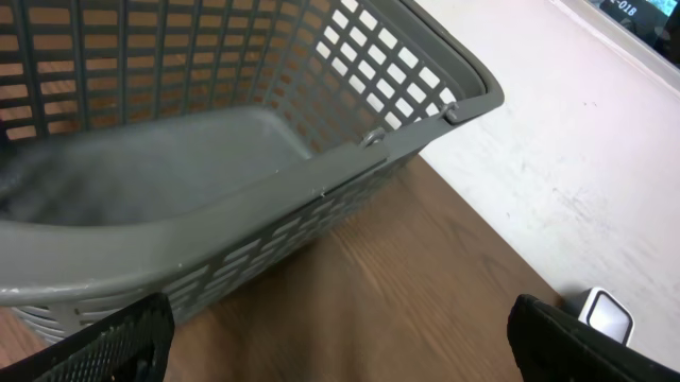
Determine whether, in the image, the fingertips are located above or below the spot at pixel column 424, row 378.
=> Above.
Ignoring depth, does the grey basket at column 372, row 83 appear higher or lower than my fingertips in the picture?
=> Higher.
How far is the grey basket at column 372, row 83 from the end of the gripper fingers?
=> 37.0 cm.
